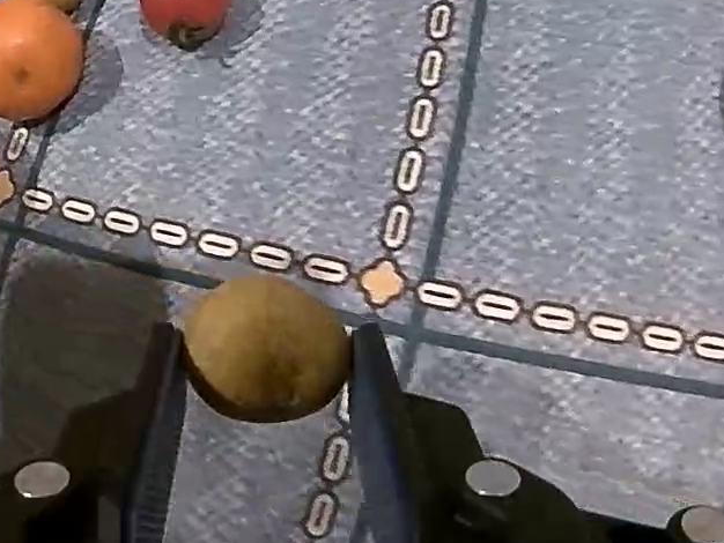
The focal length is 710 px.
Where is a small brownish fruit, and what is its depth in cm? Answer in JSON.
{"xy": [265, 348], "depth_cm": 11.4}
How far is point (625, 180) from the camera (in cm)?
18.1
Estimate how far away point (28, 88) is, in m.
0.212
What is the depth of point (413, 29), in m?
0.211
